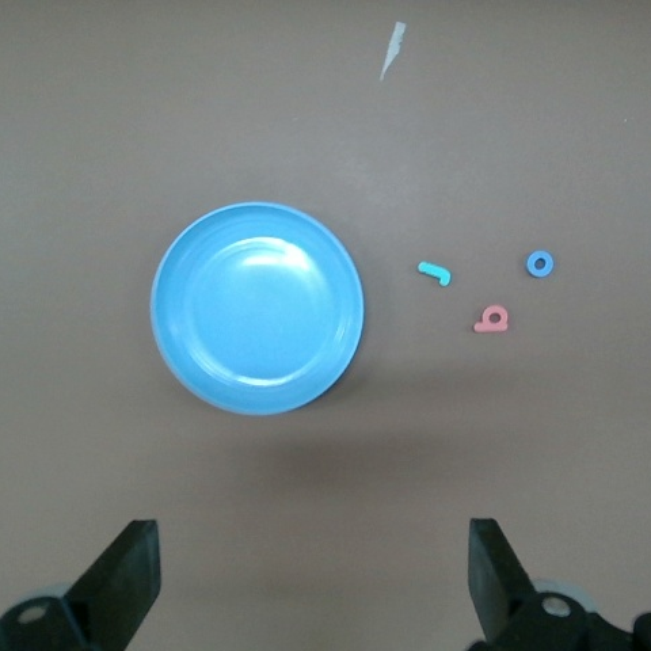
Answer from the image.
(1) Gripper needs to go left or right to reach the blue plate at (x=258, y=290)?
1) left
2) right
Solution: 1
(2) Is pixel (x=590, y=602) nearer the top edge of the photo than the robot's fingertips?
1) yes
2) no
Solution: 2
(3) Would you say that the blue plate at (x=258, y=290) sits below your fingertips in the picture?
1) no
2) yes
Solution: 1
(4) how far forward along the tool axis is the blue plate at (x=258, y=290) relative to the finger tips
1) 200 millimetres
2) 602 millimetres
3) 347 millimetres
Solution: 3
